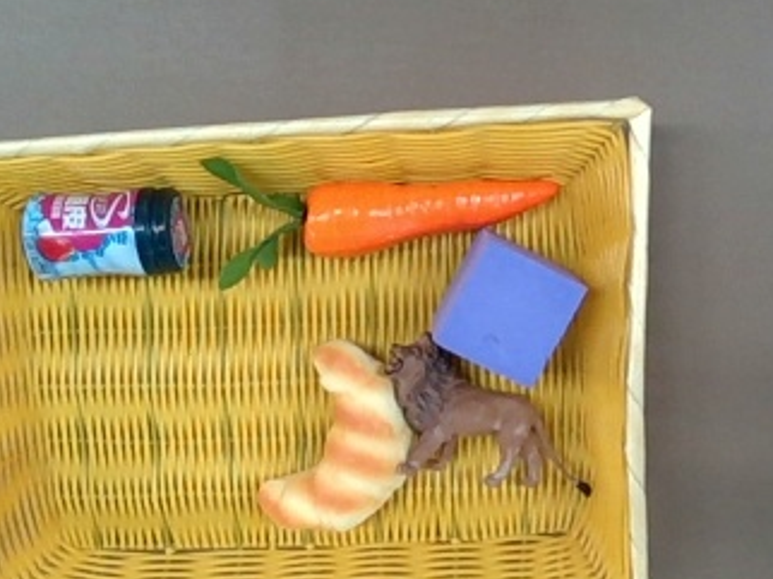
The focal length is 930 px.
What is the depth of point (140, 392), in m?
0.557
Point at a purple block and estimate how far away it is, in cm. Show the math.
Location: (507, 308)
Endpoints: (452, 282), (559, 336)
Size in pixels = √((559 - 452)² + (336 - 282)²) = 120 px
Physical size ≈ 6.3 cm
Distance = focal length × physical size / size in pixels = 930 × 6.3 / 120 = 48.8 cm
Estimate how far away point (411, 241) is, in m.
0.539
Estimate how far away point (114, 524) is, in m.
0.572
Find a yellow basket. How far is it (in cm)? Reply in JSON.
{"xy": [118, 416], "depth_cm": 55.9}
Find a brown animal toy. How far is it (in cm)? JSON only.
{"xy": [447, 409], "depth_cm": 52.2}
